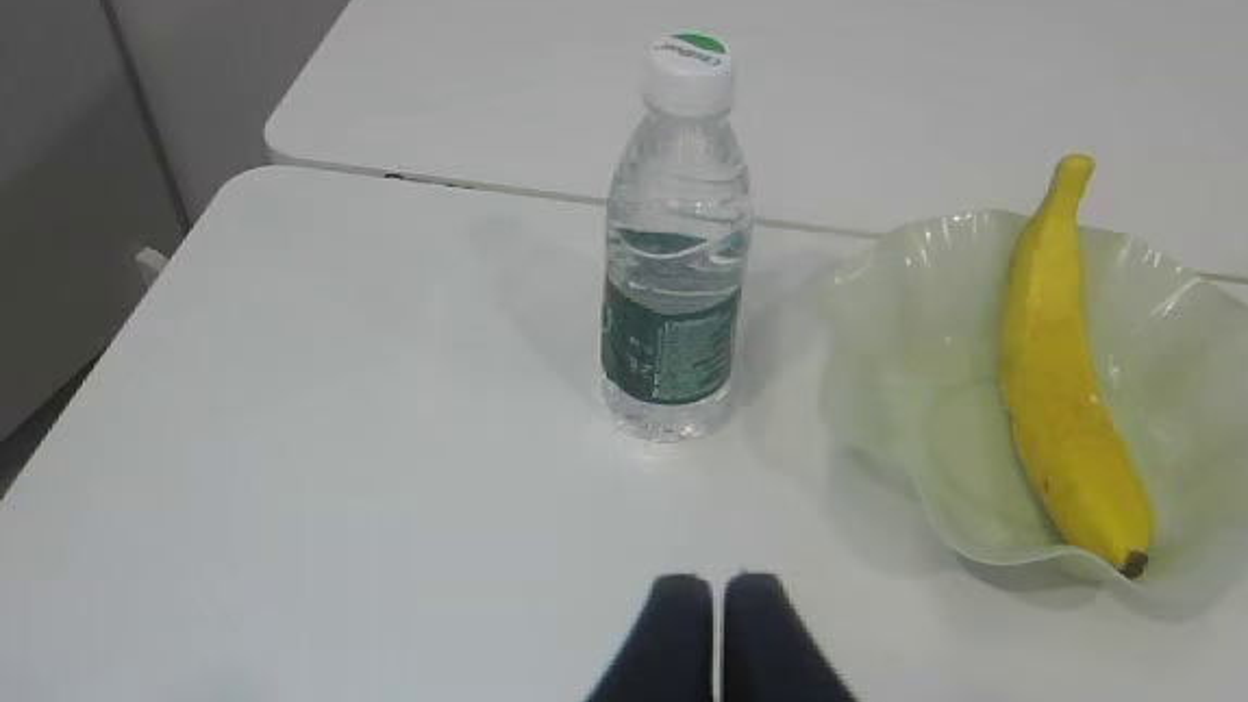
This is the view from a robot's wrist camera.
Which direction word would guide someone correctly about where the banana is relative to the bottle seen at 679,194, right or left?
right
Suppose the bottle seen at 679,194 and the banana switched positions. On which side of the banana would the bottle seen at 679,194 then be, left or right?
right
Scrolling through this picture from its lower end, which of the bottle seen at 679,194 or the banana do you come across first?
the banana
